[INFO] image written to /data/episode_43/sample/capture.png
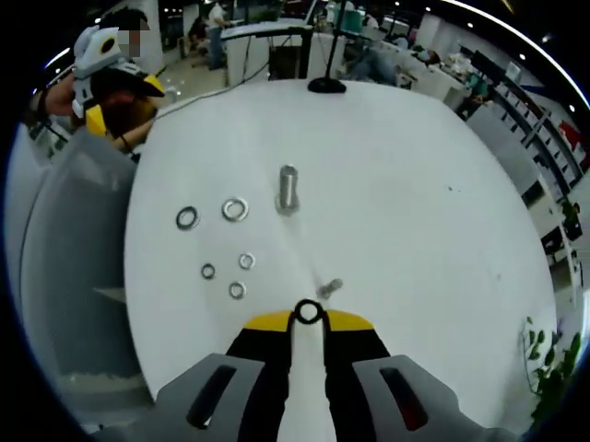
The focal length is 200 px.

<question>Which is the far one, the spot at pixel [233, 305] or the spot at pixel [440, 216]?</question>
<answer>spot at pixel [440, 216]</answer>
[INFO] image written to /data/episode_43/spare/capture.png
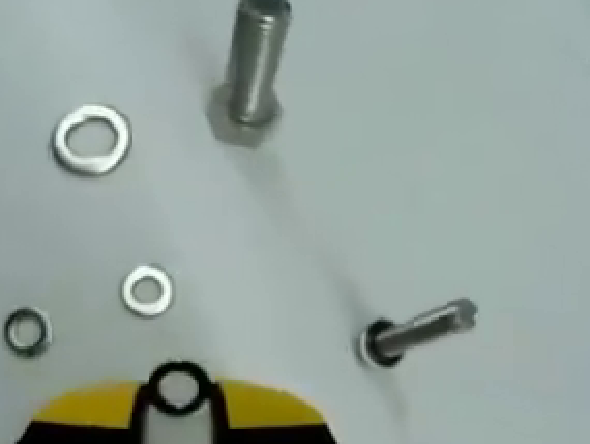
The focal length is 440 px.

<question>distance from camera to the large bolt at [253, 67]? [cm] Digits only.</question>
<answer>15.2</answer>
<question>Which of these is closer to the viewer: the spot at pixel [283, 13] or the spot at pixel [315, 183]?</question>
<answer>spot at pixel [283, 13]</answer>
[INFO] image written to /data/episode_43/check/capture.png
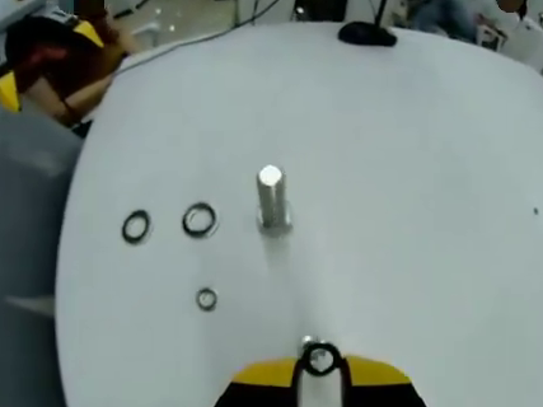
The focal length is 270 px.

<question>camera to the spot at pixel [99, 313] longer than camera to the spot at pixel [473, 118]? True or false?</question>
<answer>False</answer>
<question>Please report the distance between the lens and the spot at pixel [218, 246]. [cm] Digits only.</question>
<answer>22.6</answer>
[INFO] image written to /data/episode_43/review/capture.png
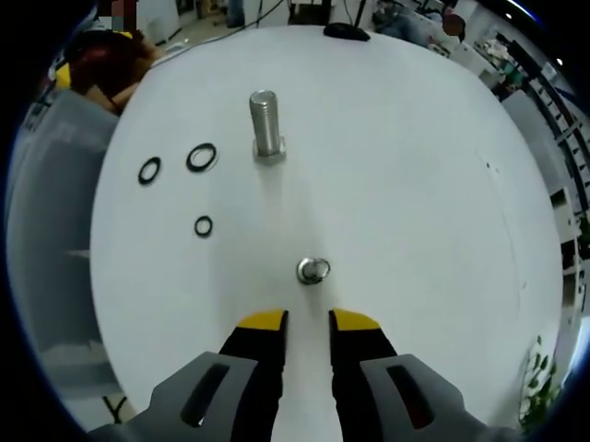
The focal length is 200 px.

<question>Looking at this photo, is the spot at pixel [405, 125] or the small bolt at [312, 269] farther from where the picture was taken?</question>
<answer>spot at pixel [405, 125]</answer>
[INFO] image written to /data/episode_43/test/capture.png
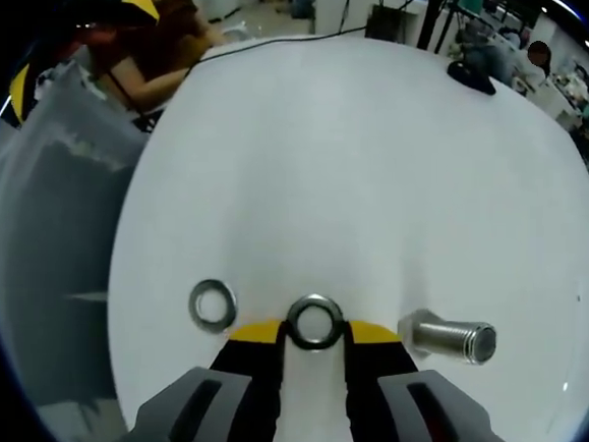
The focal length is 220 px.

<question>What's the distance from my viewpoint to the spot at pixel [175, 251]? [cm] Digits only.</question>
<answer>14.2</answer>
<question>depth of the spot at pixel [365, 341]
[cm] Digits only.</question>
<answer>7.9</answer>
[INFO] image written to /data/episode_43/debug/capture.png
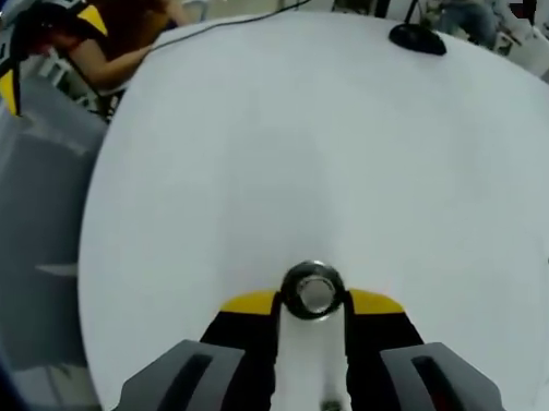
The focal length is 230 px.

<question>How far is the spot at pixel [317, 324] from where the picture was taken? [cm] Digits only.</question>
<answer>15.6</answer>
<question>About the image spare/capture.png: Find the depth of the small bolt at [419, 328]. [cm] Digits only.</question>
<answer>13.1</answer>
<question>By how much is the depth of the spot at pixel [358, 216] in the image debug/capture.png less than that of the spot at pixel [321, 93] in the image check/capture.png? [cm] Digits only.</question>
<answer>14.4</answer>
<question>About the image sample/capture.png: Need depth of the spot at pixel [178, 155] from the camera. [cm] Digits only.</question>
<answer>28.2</answer>
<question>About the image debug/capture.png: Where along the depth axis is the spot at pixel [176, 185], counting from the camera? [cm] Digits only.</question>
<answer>20.4</answer>
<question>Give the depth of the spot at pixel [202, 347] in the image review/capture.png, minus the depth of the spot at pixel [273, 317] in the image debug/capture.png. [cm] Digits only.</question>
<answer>4.0</answer>
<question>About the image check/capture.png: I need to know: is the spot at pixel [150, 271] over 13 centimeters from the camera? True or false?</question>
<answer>True</answer>
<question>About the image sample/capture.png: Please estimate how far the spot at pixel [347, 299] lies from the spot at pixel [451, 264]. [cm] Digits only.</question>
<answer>18.5</answer>
